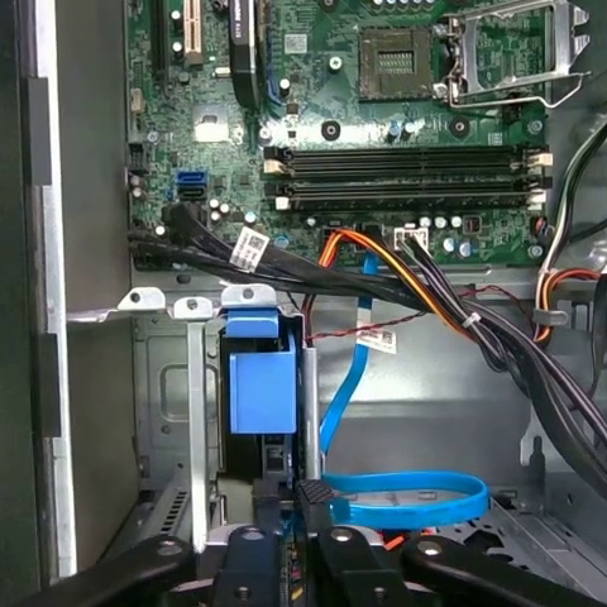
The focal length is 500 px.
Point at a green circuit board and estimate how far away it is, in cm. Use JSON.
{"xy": [187, 119], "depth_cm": 29.8}
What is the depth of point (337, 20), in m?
0.293
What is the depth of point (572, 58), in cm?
26.4
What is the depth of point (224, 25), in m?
0.293
